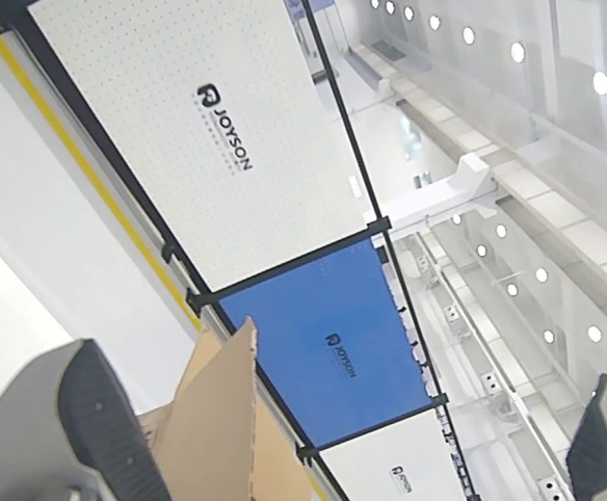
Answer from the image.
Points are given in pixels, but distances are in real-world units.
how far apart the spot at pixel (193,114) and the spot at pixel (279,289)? 3.5 ft
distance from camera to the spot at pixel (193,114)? 8.2 ft
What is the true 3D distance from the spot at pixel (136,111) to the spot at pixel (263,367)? 5.6 ft
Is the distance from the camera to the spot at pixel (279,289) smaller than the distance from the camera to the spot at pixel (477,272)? yep
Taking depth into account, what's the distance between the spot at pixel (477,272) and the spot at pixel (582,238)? 6.4 ft
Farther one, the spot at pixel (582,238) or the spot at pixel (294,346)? the spot at pixel (582,238)
